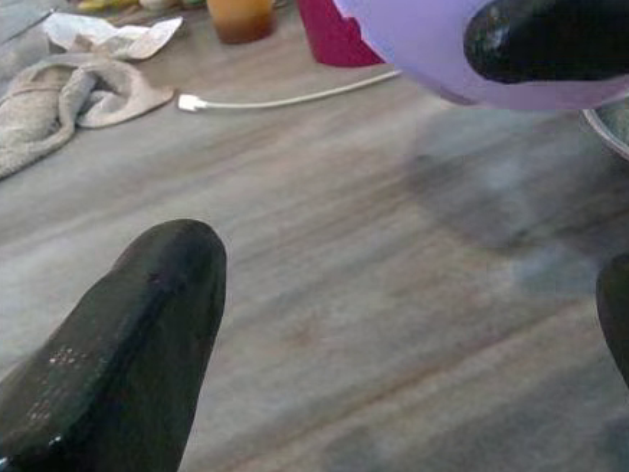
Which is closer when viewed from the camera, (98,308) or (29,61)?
(98,308)

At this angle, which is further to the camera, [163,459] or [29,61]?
[29,61]

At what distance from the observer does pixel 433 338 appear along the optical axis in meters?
0.187

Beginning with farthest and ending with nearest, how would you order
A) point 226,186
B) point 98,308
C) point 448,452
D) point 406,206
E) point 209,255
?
point 226,186 > point 406,206 > point 448,452 > point 209,255 > point 98,308

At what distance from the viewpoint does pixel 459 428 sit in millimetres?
160

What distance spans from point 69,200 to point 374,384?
21.3 cm

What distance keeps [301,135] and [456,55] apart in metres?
0.188

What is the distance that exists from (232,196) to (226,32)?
0.746ft

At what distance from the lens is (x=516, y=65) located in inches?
4.57

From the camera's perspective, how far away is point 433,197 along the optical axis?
247 mm

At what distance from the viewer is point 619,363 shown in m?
0.092

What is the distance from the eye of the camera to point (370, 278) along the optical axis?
0.711 feet

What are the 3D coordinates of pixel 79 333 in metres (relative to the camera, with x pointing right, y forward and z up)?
(-0.026, 0.069, -0.011)

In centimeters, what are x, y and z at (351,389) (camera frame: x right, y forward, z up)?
(1.2, 18.0, -4.7)

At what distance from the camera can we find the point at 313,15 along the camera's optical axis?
0.374 metres

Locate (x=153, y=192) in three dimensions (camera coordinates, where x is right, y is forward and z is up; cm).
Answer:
(-8.1, 30.7, 2.3)

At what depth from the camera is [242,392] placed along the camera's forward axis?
0.622 ft

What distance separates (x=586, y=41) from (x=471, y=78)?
1.38 inches

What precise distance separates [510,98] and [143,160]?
245mm

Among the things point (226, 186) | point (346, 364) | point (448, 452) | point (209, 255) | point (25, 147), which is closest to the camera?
point (209, 255)

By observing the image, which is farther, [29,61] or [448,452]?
[29,61]

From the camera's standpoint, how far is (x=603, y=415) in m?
0.152

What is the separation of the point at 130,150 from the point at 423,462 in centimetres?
26.4
